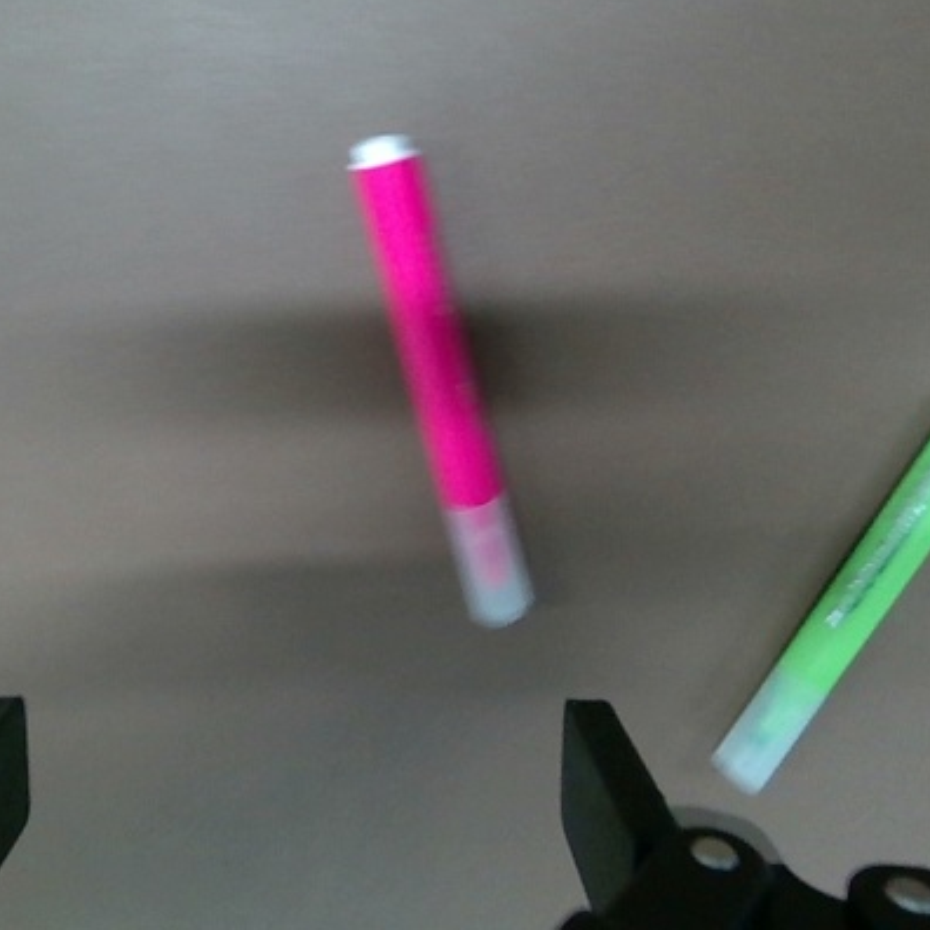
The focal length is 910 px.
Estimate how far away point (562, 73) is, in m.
0.218
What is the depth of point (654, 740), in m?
0.269
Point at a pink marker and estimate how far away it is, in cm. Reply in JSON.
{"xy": [386, 165], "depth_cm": 21.7}
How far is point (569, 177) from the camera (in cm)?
22.5
